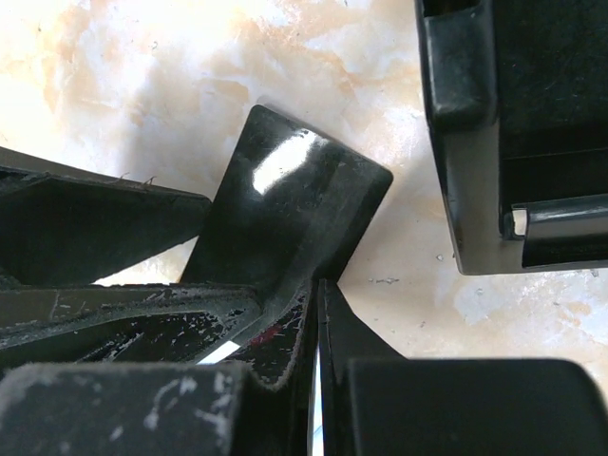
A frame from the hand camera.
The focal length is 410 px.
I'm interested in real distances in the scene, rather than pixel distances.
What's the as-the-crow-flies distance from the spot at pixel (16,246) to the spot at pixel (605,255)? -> 16.3 cm
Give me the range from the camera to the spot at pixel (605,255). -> 8.8 cm
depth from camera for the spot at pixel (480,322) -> 13.7 cm
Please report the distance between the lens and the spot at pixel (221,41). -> 14.6 cm
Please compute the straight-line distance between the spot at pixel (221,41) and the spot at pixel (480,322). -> 13.3 cm
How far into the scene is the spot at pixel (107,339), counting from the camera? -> 10.0 cm
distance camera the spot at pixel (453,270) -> 13.6 cm
